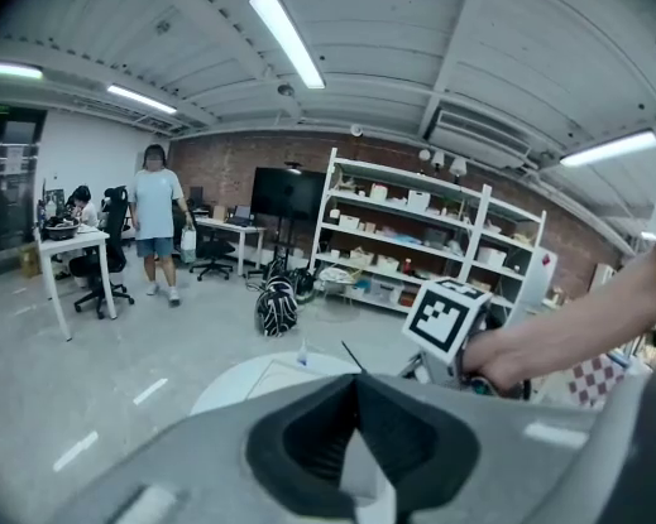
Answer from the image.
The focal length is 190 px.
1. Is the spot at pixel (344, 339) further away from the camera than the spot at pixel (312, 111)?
no
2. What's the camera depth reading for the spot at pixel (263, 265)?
3.38 metres
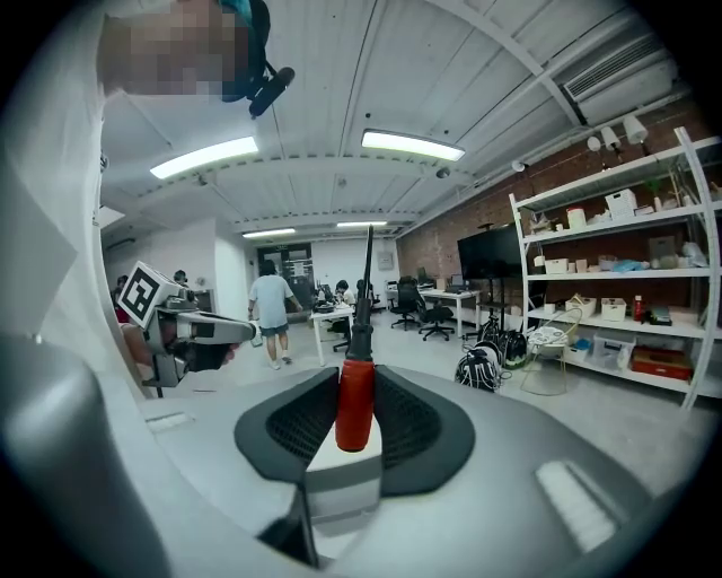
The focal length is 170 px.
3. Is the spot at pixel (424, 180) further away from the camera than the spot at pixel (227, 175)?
yes
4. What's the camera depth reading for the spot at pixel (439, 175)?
1.97 metres
